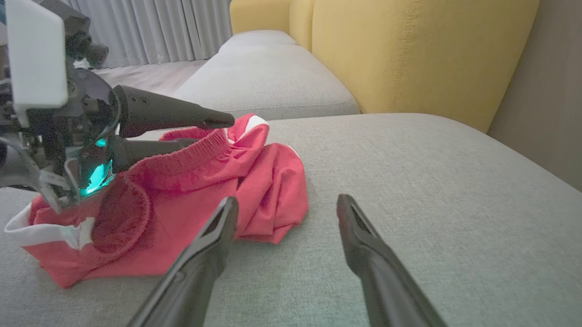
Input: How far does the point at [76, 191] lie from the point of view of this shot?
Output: about 15cm
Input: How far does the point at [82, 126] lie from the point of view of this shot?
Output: about 15cm
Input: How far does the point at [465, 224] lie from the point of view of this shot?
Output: about 22cm
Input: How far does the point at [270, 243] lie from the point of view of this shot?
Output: about 20cm
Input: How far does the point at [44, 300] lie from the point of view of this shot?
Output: about 17cm
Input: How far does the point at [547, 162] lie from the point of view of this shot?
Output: about 53cm
